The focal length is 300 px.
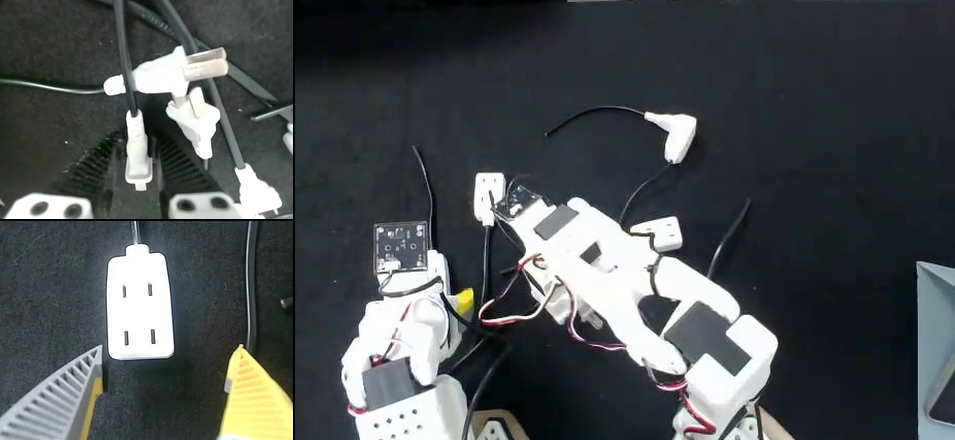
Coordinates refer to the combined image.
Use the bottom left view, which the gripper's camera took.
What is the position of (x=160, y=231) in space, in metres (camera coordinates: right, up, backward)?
(0.007, 0.052, -0.153)

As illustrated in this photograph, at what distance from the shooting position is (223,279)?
5.91 inches

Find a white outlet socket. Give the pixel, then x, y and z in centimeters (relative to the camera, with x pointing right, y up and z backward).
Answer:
(140, 312), at (-0.2, 0.8, -13.2)

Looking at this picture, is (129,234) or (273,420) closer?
(273,420)

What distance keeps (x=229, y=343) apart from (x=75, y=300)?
0.080m

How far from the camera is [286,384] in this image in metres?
0.146

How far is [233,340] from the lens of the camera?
14.8 centimetres

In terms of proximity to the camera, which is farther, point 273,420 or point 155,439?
point 155,439

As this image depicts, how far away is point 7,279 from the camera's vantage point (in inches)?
6.09

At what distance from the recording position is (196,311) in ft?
0.490

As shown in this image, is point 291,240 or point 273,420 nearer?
point 273,420

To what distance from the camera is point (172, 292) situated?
0.494ft

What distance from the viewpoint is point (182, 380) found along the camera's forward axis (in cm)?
14.7

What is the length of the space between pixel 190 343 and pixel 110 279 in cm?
5.1

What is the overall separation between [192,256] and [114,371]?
0.231ft

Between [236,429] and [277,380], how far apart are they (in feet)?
0.212

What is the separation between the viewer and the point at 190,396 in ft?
0.481

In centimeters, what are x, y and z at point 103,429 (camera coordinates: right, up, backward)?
(-2.1, -4.8, -14.7)
